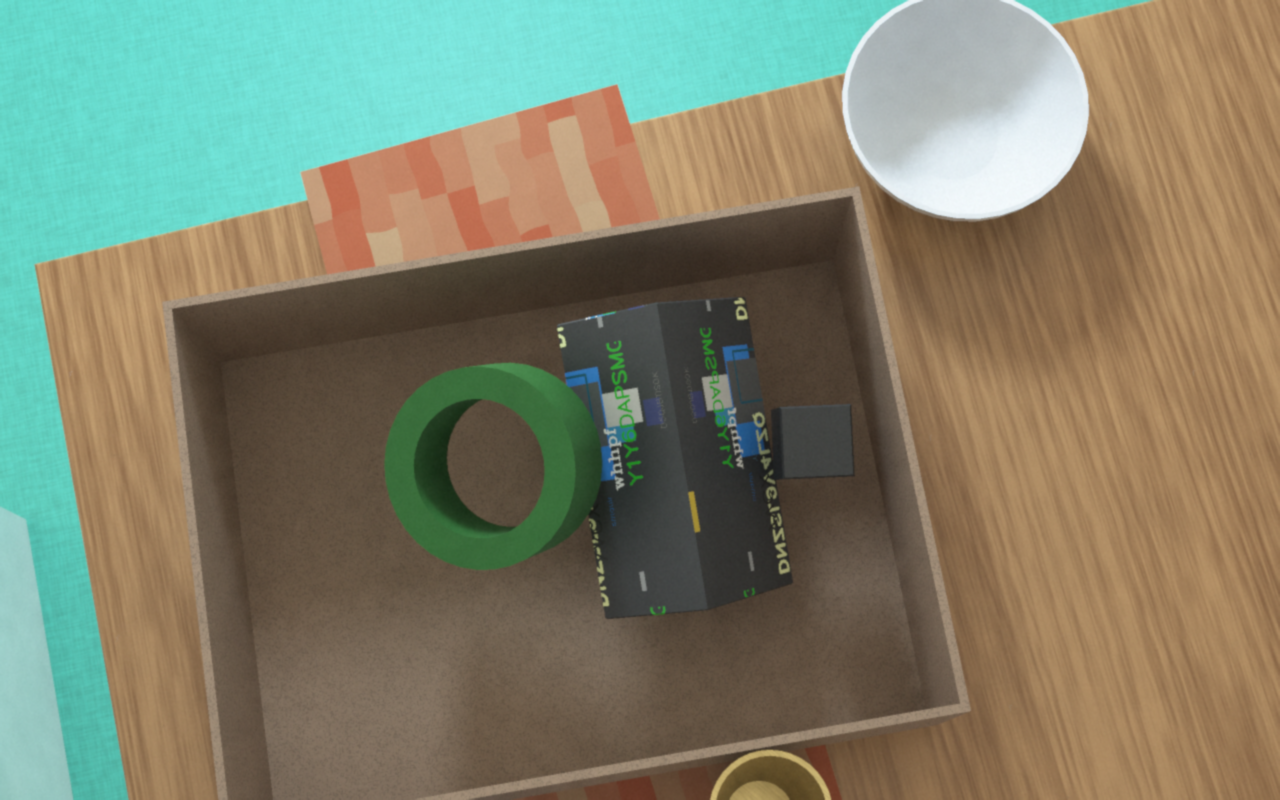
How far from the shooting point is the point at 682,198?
115.0cm

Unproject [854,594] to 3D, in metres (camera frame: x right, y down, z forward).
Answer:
(0.130, 0.118, 1.085)

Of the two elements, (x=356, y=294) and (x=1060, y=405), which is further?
(x=1060, y=405)

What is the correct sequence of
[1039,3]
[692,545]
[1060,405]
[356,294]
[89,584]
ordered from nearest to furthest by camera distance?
[692,545], [356,294], [1060,405], [89,584], [1039,3]

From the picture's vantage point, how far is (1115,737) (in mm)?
1067

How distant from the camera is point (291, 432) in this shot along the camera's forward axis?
1.11 meters

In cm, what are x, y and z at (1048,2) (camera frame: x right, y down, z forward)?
(43.5, -42.3, 191.0)

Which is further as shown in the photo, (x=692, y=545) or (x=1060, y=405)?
(x=1060, y=405)

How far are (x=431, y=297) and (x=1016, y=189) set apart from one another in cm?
37.2

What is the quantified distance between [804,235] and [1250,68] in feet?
1.09

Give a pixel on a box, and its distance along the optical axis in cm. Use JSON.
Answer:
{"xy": [678, 457], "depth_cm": 97.2}

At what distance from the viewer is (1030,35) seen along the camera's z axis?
1.13 metres

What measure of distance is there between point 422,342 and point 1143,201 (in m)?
0.47

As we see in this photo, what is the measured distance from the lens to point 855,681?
3.520 ft

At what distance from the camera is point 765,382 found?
3.666ft

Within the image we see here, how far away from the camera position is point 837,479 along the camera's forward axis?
1102mm

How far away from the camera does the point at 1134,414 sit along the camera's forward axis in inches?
43.84

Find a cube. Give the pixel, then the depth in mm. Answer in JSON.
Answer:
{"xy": [812, 442], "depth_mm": 1001}

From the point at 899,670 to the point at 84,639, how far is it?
0.98 metres
